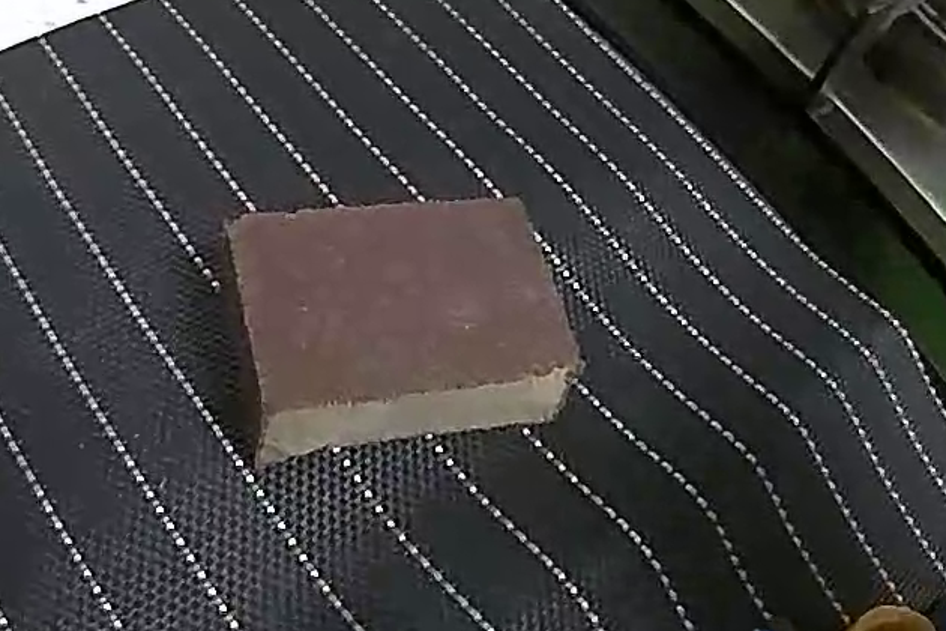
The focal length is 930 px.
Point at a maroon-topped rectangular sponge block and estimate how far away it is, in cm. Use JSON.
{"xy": [397, 326], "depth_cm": 19.2}
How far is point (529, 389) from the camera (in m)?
0.20
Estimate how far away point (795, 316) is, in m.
0.24
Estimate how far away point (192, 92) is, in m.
0.25
